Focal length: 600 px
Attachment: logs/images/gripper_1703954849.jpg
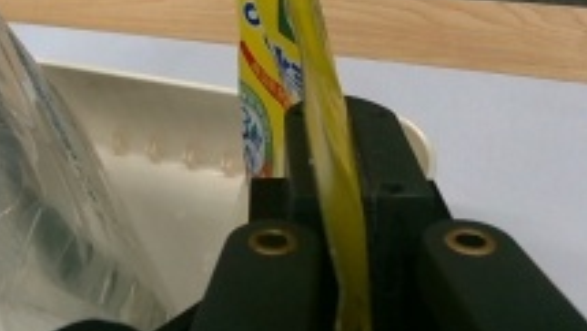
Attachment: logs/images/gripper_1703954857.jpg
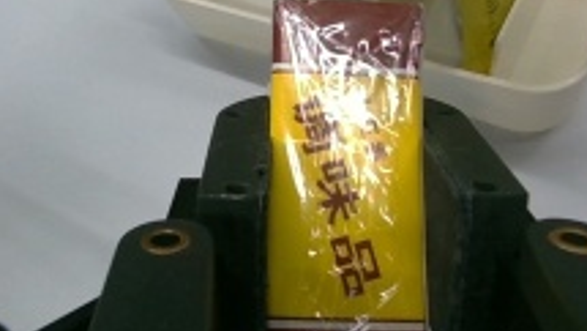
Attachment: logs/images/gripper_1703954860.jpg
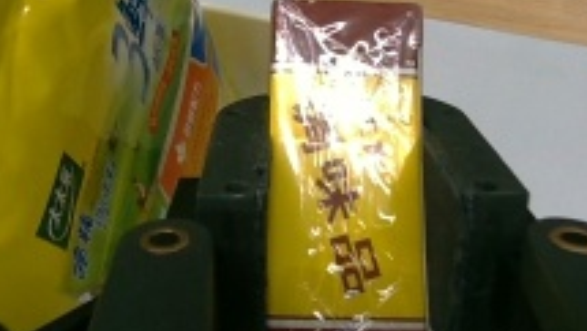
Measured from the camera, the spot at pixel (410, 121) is 3.7 inches away.
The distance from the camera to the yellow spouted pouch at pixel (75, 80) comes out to 4.9 inches.
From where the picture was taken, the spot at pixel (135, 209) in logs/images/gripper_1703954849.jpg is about 14.4 inches away.
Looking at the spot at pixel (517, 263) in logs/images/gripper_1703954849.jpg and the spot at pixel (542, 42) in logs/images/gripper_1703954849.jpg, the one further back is the spot at pixel (542, 42) in logs/images/gripper_1703954849.jpg.
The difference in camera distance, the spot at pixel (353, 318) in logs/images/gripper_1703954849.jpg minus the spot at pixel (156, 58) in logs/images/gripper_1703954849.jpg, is -13.2 inches.
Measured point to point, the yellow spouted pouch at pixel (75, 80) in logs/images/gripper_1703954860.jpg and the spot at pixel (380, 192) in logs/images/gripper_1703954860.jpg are 2.8 inches apart.
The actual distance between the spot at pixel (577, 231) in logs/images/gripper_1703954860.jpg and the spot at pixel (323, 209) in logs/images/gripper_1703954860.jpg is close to 1.4 inches.
